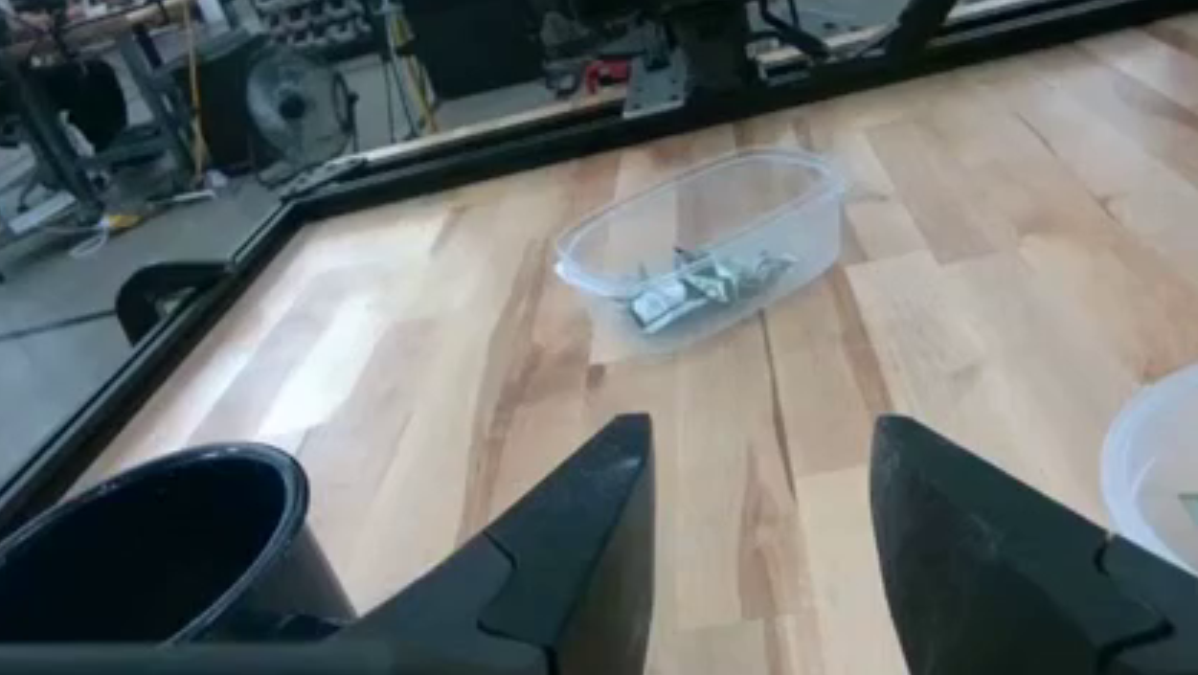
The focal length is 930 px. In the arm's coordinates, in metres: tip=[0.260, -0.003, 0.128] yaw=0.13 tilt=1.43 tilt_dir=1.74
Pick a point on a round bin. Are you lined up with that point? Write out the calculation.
Round bin: pixel (170, 558)
Spot straight below the gripper: below the picture
Offset right in the picture ≈ -0.191 m
Offset up in the picture ≈ 0.118 m
Picture right, in the arm's axes = (cos(yaw), sin(yaw)) = (cos(0.13), sin(0.13)) = (0.992, 0.130)
Picture up, in the arm's axes = (-sin(yaw), cos(yaw)) = (-0.130, 0.992)
Move = offset right * picture right + offset up * picture up = -0.191 * (0.992, 0.130) + 0.118 * (-0.130, 0.992) = (-0.205, 0.092) m
New position = tip + move = (0.260, -0.003) + (-0.205, 0.092) = (0.055, 0.089) m
Length of the move = sqrt((-0.205)^2 + 0.092^2) = 0.225 m
Lined up (within 0.02 m)? 0.225 >= 0.02, so no
